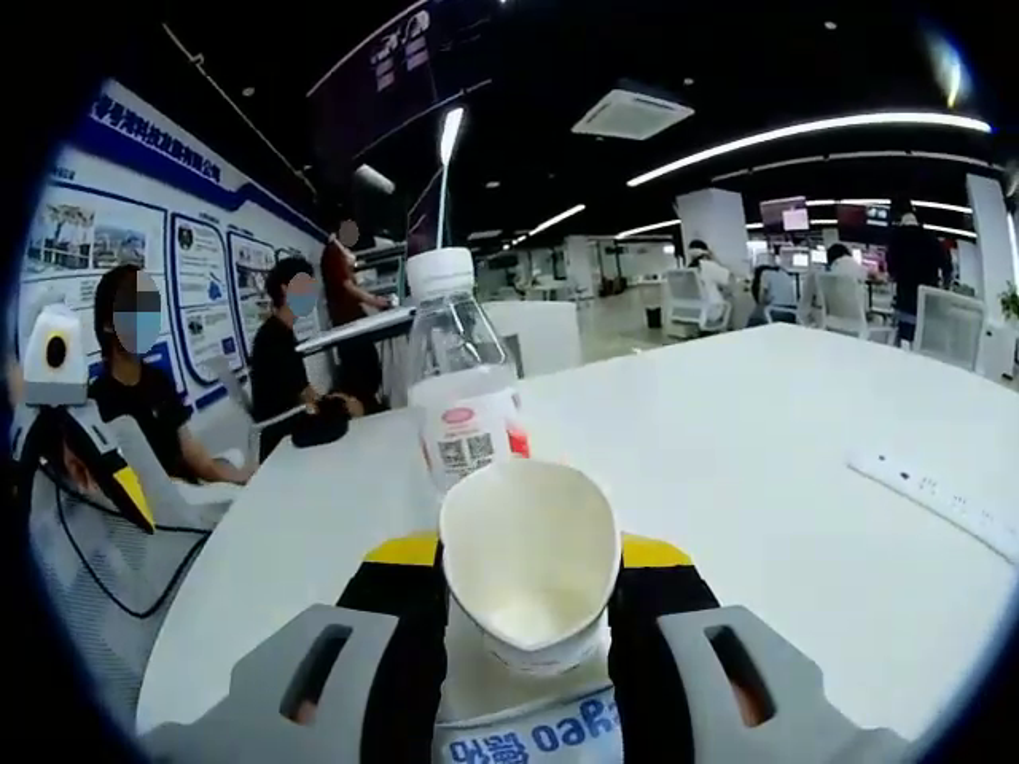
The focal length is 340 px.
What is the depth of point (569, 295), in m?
5.151
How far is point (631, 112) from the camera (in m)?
2.146
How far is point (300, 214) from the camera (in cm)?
305.4
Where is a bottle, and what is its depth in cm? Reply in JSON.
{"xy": [462, 370], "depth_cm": 14.6}
